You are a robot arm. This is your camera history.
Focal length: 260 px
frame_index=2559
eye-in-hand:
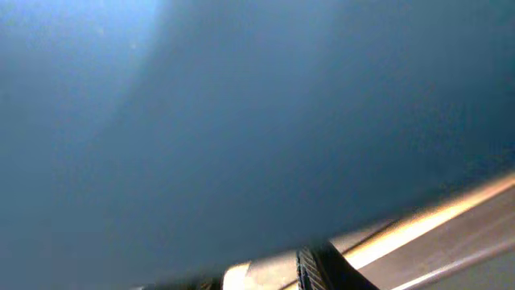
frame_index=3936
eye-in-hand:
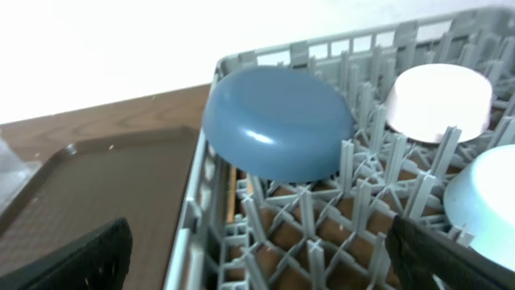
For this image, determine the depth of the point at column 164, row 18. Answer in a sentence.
Measured from the camera, the point at column 164, row 18 is 0.519 m away.

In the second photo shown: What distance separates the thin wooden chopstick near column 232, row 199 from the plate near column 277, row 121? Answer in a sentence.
The distance from the thin wooden chopstick near column 232, row 199 to the plate near column 277, row 121 is 0.118 m.

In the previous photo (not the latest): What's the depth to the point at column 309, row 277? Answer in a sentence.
From where the picture was taken, the point at column 309, row 277 is about 0.067 m away.

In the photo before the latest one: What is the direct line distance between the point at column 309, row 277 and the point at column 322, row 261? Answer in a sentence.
The point at column 309, row 277 and the point at column 322, row 261 sit about 0.006 m from each other.

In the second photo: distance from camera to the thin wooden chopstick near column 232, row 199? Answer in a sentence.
The scene depth at the thin wooden chopstick near column 232, row 199 is 0.328 m.

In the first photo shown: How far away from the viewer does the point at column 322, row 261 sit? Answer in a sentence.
The depth of the point at column 322, row 261 is 0.065 m.

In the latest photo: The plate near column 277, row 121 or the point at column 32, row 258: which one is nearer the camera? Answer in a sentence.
Measured from the camera, the closer of the plate near column 277, row 121 and the point at column 32, row 258 is the plate near column 277, row 121.

